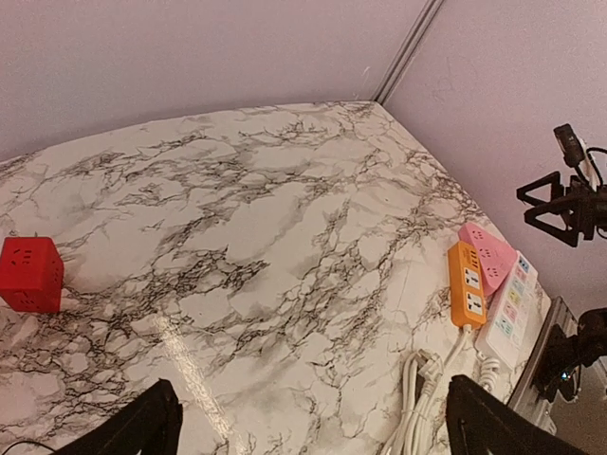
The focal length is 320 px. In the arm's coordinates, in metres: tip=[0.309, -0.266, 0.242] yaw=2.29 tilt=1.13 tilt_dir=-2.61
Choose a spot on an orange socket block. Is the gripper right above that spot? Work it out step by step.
Orange socket block: pixel (469, 308)
Going straight down, the gripper lands at: (226, 430)
Gap right in the picture ≈ 0.338 m
Gap up in the picture ≈ 0.165 m
Picture right, in the arm's axes = (cos(yaw), sin(yaw)) = (cos(2.29), sin(2.29)) = (-0.659, 0.752)
Picture up, in the arm's axes = (-sin(yaw), cos(yaw)) = (-0.752, -0.659)
Move = gap right × picture right + gap up × picture up = 0.338 × (-0.659, 0.752) + 0.165 × (-0.752, -0.659) = (-0.347, 0.145) m
Target = tip + move = (0.309, -0.266) + (-0.347, 0.145) = (-0.038, -0.121) m
Distance to move = √((-0.347)² + 0.145²) = 0.376 m
Lined up (within 0.02 m)? 0.376 ≥ 0.02, so no
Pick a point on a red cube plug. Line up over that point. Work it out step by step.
Red cube plug: pixel (30, 261)
Going straight down, the gripper lands at: (226, 430)
Gap right in the picture ≈ -0.222 m
Gap up in the picture ≈ 0.108 m
Picture right, in the arm's axes = (cos(yaw), sin(yaw)) = (cos(2.29), sin(2.29)) = (-0.659, 0.752)
Picture up, in the arm's axes = (-sin(yaw), cos(yaw)) = (-0.752, -0.659)
Move = gap right × picture right + gap up × picture up = -0.222 × (-0.659, 0.752) + 0.108 × (-0.752, -0.659) = (0.065, -0.238) m
Target = tip + move = (0.309, -0.266) + (0.065, -0.238) = (0.374, -0.504) m
Distance to move = √(0.065² + (-0.238)²) = 0.247 m
Lined up before the move (within 0.02 m)? 0.247 ≥ 0.02, so no
